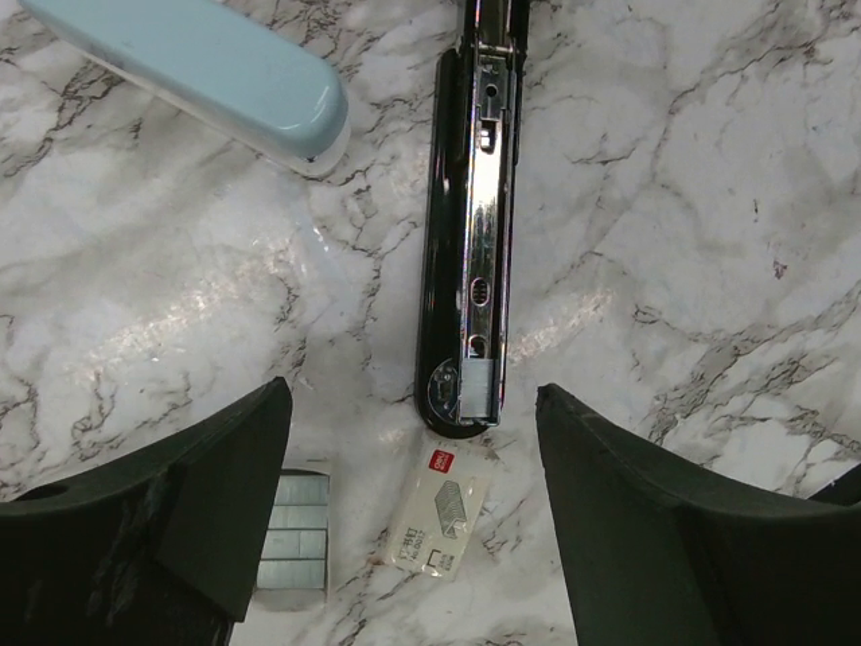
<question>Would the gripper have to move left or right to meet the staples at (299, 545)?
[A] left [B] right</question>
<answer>[A]</answer>
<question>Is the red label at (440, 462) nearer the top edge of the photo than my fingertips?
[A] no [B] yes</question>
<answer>[A]</answer>
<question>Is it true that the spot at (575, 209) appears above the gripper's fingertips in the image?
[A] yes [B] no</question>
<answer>[A]</answer>
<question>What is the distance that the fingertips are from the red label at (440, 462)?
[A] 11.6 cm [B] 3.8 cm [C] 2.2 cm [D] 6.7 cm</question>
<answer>[D]</answer>
